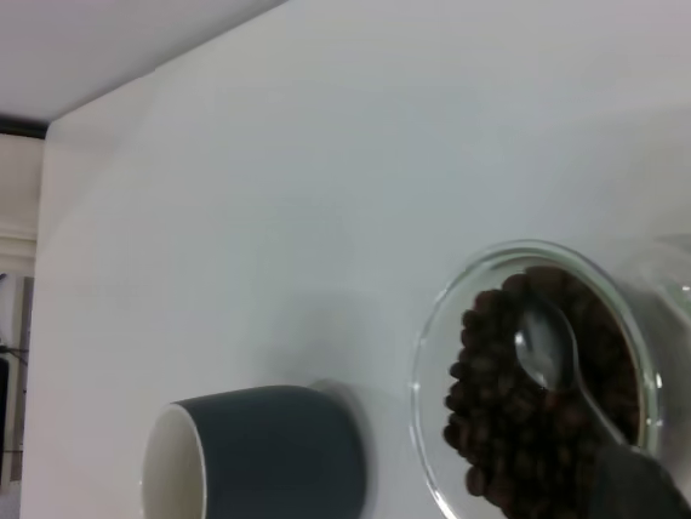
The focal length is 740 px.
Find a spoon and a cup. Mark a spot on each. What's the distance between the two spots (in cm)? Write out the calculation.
Spoon: at (546, 340), depth ≈ 20.0 cm
Cup: at (255, 484), depth ≈ 33.3 cm
Gap in the image plane ≈ 12.5 cm
Depth gap = 33.3 − 20.0 = 13.3 cm
Total distance = √(gap in the image plane² + depth gap²) = √(12.5² + 13.3²) = 18.3 cm
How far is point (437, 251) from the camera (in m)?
0.345
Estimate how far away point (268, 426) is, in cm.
34.8
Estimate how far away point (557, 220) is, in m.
0.292
